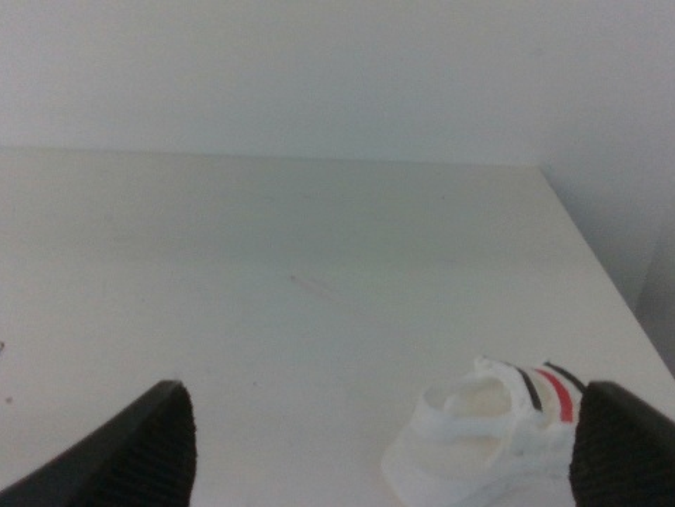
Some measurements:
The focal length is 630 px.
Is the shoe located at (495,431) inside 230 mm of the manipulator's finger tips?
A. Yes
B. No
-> A
